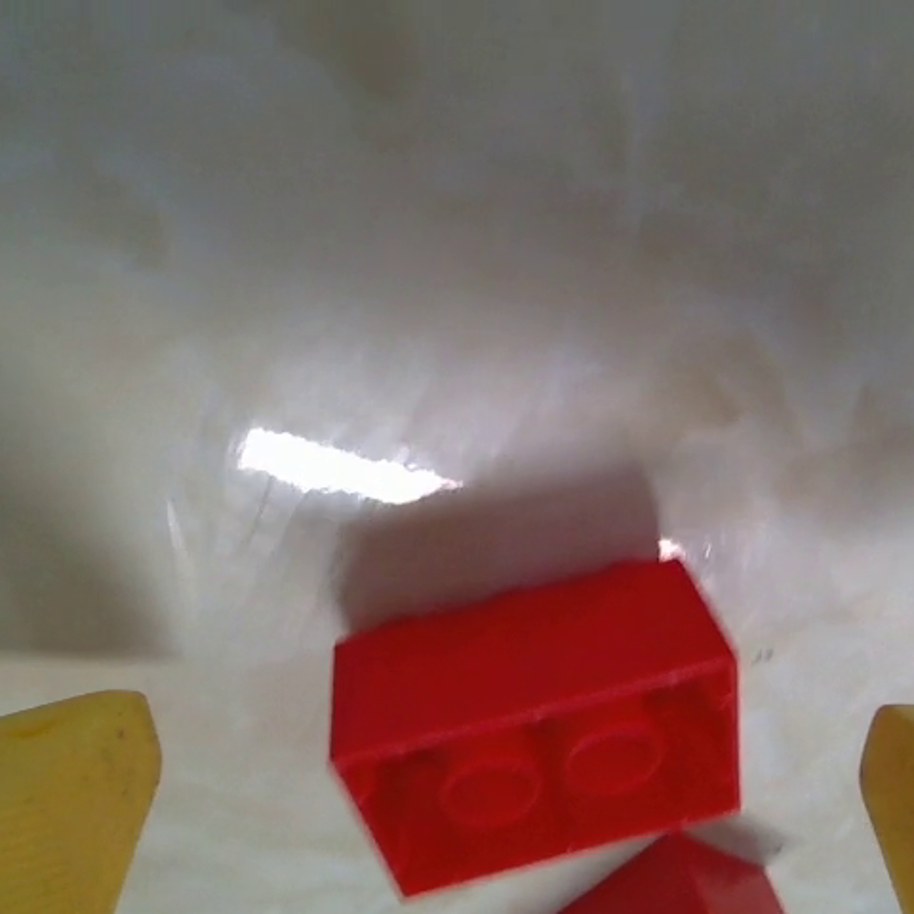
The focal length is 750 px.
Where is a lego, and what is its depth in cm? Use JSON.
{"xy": [473, 766], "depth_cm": 9.0}
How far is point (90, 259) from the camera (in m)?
0.07
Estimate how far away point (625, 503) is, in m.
0.10
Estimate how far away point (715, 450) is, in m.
0.10
